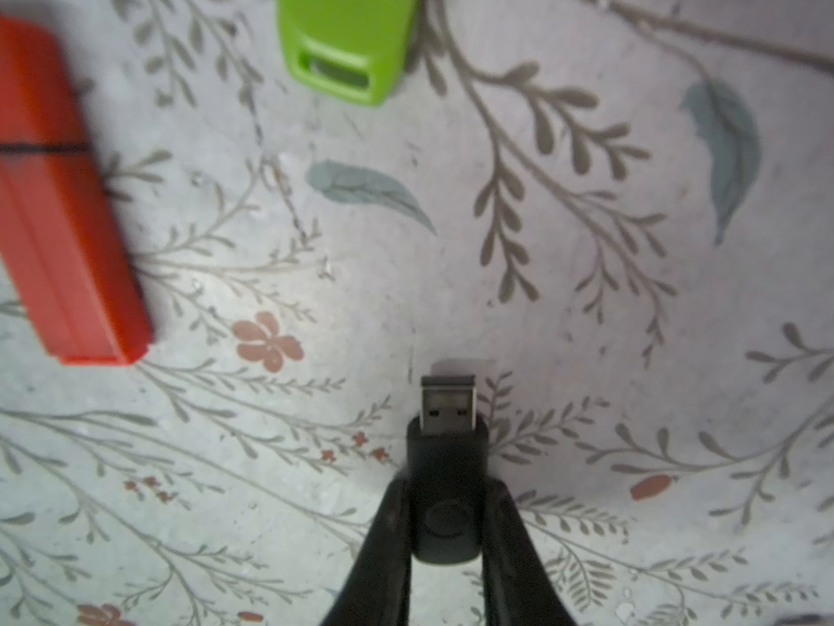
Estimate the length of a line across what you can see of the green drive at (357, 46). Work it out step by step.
Real span ≈ 1.8 cm
Edges: (281, 46), (408, 46)
Span in the image = 408 - 281 = 127 px
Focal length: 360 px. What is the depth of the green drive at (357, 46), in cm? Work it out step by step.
Depth = focal length × real span / span in the image = 360 × 1.8 / 127 = 5.1 cm
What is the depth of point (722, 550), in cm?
10.5
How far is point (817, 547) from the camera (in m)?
0.105
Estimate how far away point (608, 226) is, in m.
0.069
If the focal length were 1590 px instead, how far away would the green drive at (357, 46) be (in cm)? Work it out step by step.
Depth = focal length × real span / span in the image = 1590 × 1.8 / 127 = 22.5 cm
